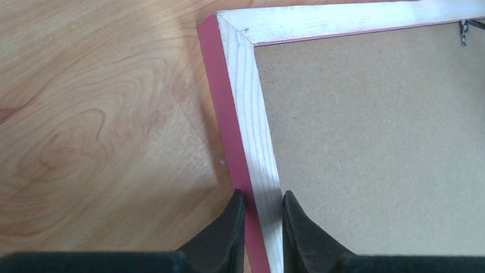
The gap between the jaw tips and the small metal clip at (464, 23) is about 22 cm.
